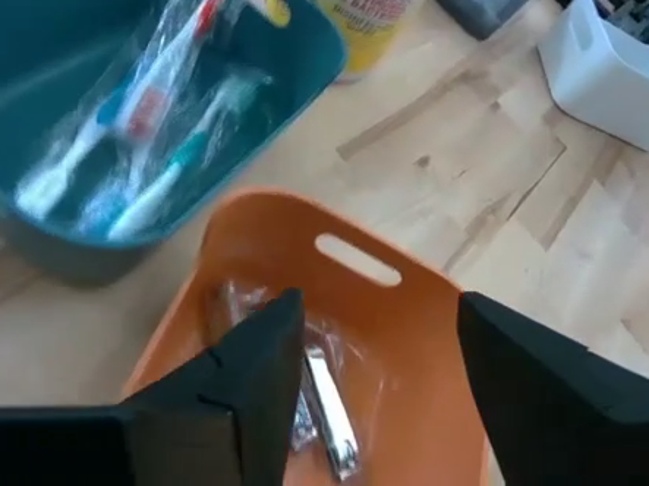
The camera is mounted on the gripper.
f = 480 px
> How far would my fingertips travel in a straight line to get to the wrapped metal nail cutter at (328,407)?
Close to 0.151 meters.
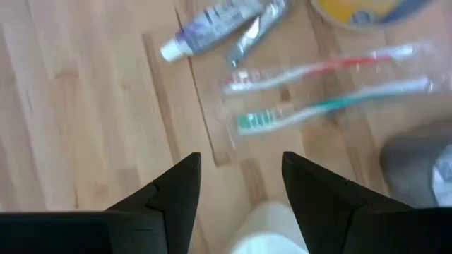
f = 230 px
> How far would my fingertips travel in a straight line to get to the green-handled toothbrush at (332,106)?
Close to 0.131 meters.
